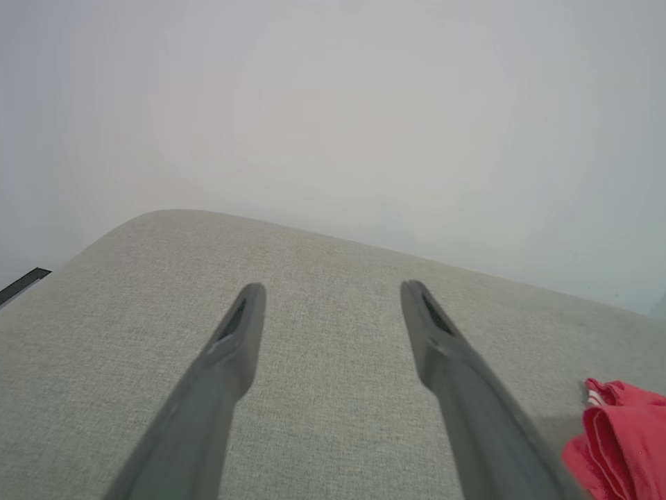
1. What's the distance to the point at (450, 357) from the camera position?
7.5 cm
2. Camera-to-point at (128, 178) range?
65.5 cm
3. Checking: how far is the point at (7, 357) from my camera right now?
24.4 cm
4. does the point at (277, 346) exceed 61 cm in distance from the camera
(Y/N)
N
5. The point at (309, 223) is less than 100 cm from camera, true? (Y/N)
Y
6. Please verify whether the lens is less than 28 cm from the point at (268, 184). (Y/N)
N
